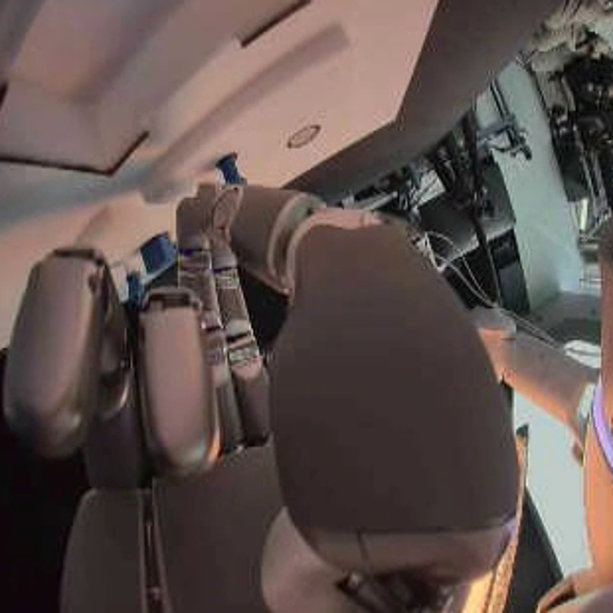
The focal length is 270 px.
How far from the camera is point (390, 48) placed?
0.354ft

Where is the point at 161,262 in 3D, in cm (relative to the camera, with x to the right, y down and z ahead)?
(-10.1, -2.4, 16.7)

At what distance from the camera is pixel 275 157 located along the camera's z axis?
16.6 cm

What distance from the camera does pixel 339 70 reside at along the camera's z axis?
10.7 cm

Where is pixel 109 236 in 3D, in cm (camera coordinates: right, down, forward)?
(-11.6, -3.2, 12.8)

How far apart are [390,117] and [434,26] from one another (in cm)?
11.5

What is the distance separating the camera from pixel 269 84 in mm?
90

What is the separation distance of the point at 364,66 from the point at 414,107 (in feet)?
0.476

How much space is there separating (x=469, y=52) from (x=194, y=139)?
0.682ft

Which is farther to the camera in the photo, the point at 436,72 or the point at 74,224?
the point at 436,72

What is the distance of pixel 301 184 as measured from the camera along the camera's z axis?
0.285 metres

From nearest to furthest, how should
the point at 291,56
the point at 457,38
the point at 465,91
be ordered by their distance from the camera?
the point at 291,56, the point at 457,38, the point at 465,91

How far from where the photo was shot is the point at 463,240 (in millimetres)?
1277

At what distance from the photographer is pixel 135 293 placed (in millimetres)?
195

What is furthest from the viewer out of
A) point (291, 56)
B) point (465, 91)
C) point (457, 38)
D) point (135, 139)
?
point (465, 91)

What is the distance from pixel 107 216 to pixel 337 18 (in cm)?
12.9

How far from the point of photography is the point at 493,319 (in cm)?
45.5

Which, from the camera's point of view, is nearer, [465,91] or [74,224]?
[74,224]

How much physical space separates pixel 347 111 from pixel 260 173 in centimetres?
6.9

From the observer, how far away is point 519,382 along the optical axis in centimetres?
41.4

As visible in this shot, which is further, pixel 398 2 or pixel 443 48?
pixel 443 48

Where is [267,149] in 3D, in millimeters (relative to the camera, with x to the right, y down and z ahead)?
(-22, -75, 146)

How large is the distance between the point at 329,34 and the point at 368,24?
20 mm
